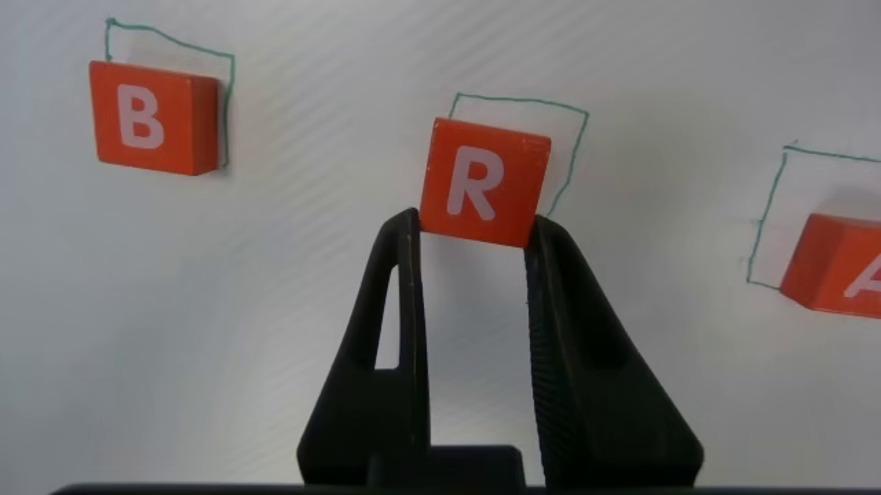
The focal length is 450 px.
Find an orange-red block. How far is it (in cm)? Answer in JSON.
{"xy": [833, 274], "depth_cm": 13.8}
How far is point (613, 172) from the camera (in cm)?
14.4
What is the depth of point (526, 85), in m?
0.14
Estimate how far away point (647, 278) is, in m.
0.15
